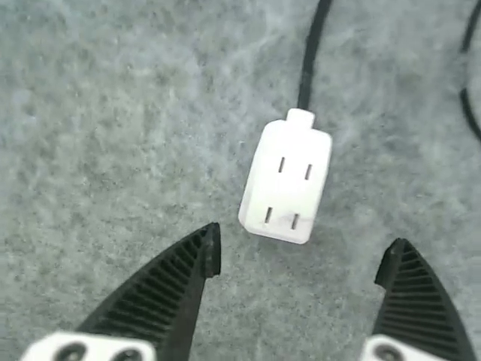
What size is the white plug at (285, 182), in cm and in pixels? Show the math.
Real span ≈ 5.7 cm
Opposite edges: (271, 237), (305, 111)
Span in the image = √((305 - 271)² + (237 - 111)²) = 131 px
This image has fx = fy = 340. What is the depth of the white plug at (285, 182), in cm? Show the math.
Distance from the camera = focal length × real span / span in the image = 340 × 5.7 / 131 = 14.8 cm
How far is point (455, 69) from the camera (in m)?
0.166
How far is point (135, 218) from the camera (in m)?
0.156
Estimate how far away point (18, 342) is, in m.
0.159
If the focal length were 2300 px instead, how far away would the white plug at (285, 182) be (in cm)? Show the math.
Distance from the camera = focal length × real span / span in the image = 2300 × 5.7 / 131 = 100.1 cm
